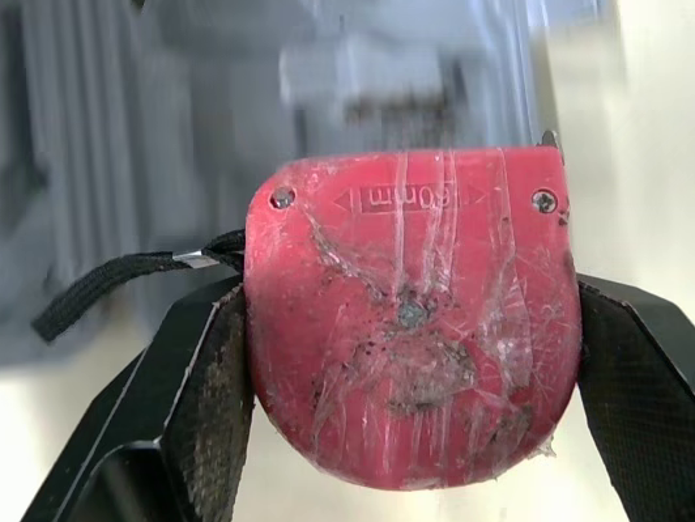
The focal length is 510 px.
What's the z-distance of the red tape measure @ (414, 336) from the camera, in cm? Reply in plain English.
I'd say 7.9 cm.
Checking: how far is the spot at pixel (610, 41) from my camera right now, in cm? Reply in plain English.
It's about 15.2 cm away.
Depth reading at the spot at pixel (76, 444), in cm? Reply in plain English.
It's 5.8 cm away.
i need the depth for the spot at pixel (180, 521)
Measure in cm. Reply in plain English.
Depth: 6.1 cm.
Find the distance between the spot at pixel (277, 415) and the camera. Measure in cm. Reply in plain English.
It's roughly 8.2 cm from the lens.
